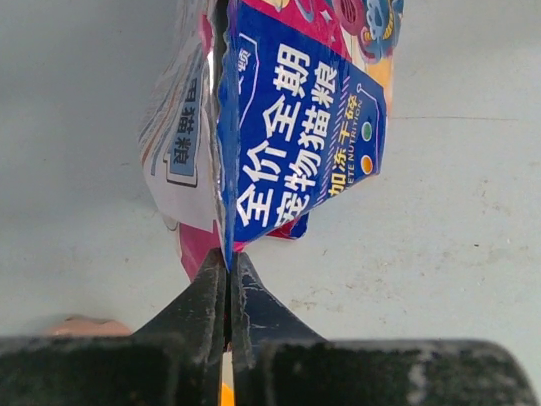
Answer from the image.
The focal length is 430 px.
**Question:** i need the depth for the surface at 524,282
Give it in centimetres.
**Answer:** Close to 36 centimetres.

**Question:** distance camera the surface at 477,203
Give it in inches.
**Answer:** Estimated at 15 inches.

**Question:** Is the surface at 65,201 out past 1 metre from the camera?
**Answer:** No.

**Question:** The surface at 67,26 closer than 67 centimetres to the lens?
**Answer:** Yes.

